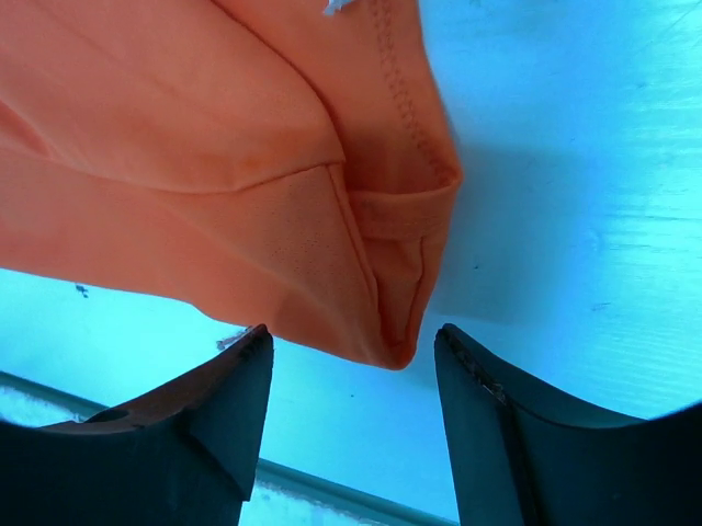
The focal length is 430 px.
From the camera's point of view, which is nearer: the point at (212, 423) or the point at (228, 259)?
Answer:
the point at (212, 423)
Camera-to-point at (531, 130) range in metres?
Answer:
around 0.119 meters
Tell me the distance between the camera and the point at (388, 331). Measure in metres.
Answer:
around 0.156 meters
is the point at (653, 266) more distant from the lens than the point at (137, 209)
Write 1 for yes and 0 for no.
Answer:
0
